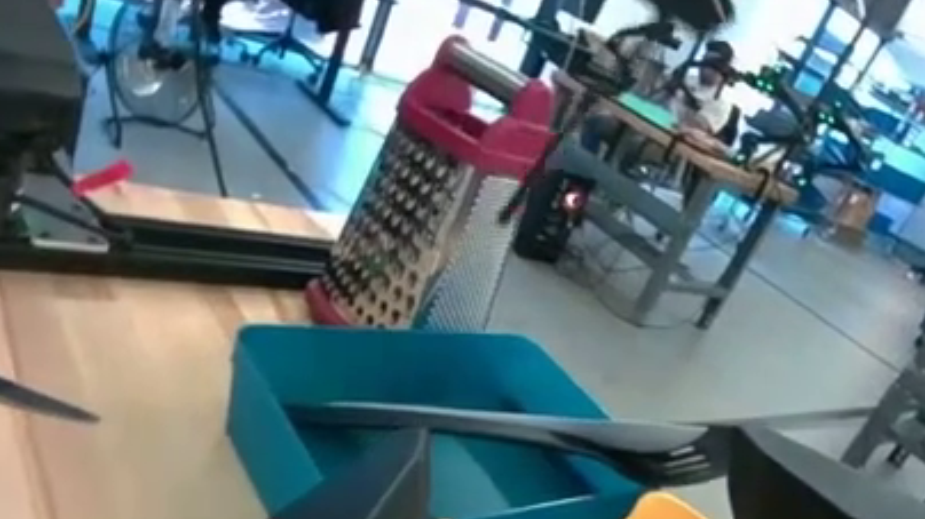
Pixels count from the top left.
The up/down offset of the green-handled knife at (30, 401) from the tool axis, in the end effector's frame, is 12.9 cm down.
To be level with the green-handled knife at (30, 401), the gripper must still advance 28.9 cm.
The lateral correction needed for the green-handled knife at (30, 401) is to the left.
